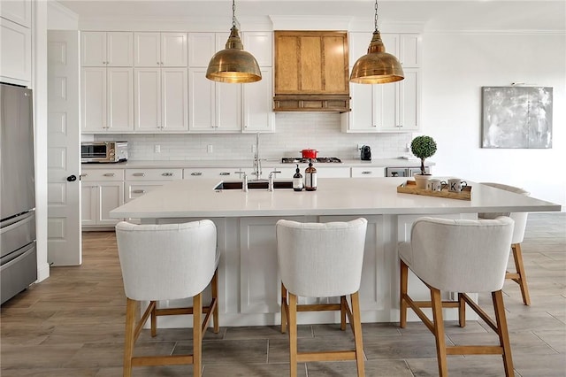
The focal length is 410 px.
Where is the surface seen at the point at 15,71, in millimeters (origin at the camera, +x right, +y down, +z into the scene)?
(-2107, -923, 3264)

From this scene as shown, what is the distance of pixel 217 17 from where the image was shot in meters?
5.62

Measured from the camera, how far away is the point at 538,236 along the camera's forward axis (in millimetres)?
5219

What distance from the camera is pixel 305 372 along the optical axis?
222 centimetres

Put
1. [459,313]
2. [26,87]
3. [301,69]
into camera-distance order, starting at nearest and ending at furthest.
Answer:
[459,313] < [26,87] < [301,69]

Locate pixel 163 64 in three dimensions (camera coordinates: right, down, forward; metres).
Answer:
(-1.65, -1.71, 5.71)

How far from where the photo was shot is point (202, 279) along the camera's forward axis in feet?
6.78

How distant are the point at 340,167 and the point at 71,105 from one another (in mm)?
3266

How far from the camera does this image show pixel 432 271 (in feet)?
6.81

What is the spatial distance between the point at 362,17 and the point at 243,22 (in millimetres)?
1616

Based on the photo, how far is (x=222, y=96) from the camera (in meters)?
5.77

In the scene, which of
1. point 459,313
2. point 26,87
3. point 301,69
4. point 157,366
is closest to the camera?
point 157,366

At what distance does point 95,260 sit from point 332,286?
3186mm

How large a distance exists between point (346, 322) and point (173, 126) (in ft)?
13.2

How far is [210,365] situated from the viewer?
2.28 m

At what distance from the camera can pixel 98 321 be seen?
2844mm

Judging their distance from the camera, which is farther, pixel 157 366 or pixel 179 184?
pixel 179 184

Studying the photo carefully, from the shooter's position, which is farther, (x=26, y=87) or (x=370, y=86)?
(x=370, y=86)

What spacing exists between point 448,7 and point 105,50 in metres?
4.57

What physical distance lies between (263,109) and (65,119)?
8.54ft

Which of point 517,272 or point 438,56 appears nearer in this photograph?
point 517,272

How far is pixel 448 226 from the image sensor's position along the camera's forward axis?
1.97m

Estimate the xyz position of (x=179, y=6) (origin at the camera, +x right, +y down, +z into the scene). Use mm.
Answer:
(-1299, -2291, 5223)
